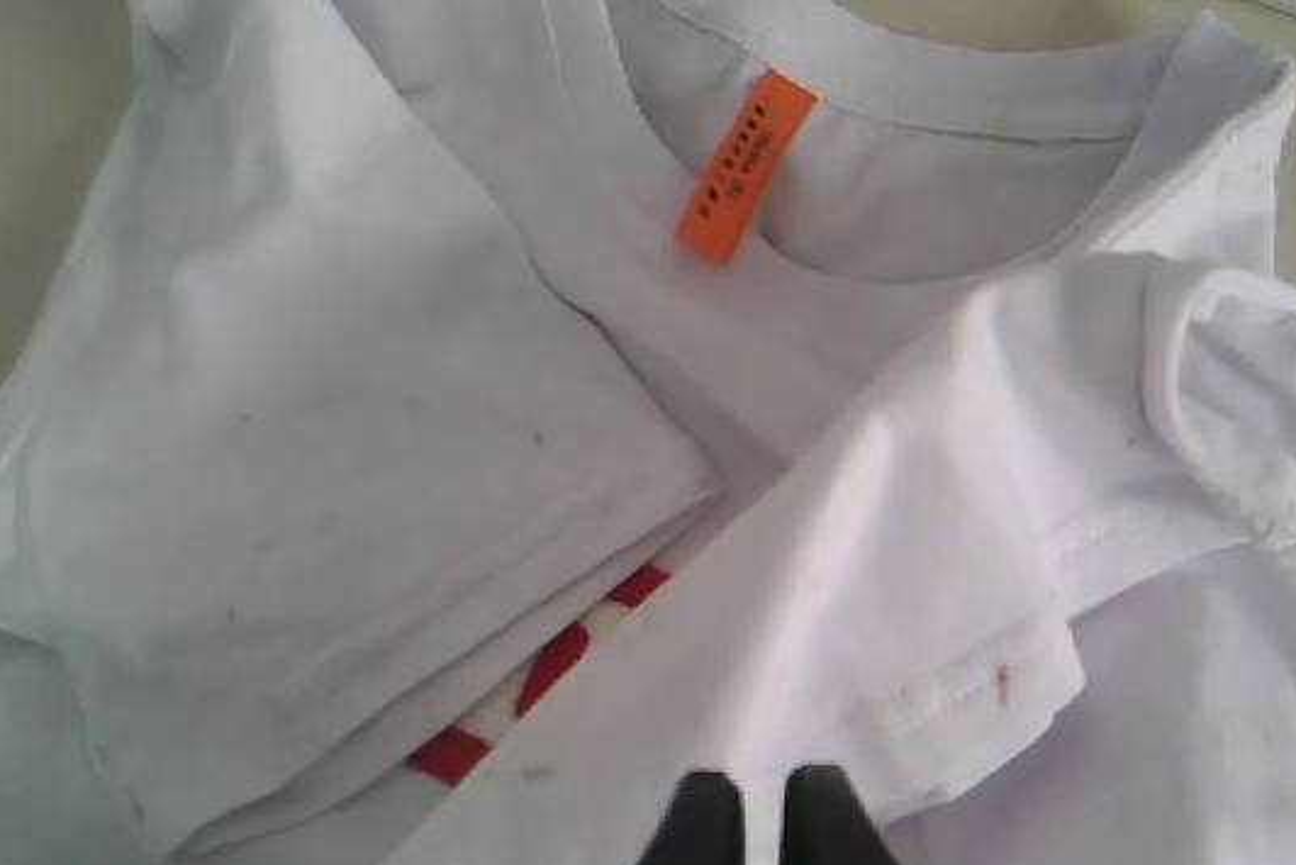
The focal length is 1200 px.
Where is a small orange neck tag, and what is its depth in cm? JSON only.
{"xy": [719, 213], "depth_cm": 28.6}
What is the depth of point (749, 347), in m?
0.286
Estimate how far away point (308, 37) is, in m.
0.305
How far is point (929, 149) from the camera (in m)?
0.301
